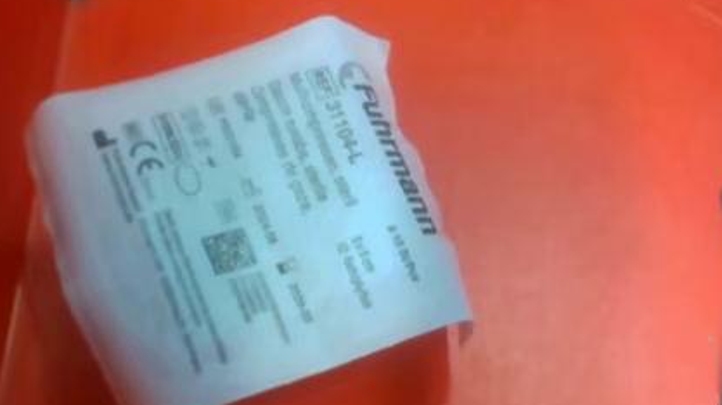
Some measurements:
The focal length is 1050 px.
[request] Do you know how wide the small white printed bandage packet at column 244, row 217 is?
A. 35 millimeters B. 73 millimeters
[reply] B. 73 millimeters
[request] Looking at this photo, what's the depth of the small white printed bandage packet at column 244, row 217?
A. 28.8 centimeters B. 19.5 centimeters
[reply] B. 19.5 centimeters
